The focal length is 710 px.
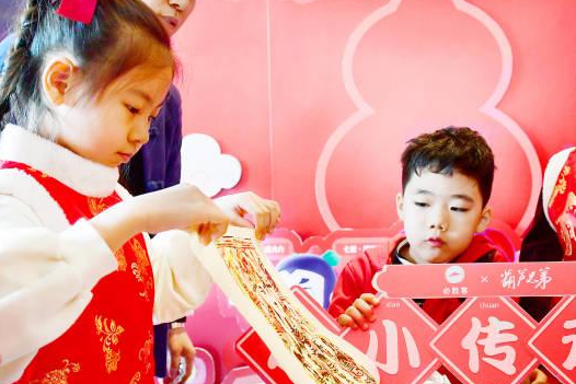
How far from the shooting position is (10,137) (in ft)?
3.37

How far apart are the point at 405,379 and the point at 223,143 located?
637mm

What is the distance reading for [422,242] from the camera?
1.43 metres

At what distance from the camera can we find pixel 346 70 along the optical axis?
1540mm

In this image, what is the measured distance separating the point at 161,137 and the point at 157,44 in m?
0.41

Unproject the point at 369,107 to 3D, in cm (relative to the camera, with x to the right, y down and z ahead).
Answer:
(18, -18, 153)

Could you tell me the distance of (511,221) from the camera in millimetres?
1486

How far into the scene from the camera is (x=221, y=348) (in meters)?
1.60

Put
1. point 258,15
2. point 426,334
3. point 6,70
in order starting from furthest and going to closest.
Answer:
point 258,15 → point 426,334 → point 6,70

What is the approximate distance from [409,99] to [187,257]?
606mm

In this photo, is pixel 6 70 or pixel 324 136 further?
pixel 324 136

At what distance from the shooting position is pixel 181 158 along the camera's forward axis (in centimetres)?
156

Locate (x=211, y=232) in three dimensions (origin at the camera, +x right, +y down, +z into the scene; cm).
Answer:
(-11, 6, 102)

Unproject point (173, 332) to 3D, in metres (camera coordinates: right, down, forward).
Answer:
(-0.23, 0.28, 1.42)

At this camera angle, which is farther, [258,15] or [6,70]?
[258,15]

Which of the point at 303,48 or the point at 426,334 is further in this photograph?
the point at 303,48

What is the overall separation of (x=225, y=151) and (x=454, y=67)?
0.53 meters

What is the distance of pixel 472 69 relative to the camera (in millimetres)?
1504

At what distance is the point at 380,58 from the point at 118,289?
783mm

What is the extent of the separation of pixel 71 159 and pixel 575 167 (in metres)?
1.00

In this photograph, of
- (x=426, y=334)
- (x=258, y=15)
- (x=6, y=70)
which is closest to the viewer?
(x=6, y=70)

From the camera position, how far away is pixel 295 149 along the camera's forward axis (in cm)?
156

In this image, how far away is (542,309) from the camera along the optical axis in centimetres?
137
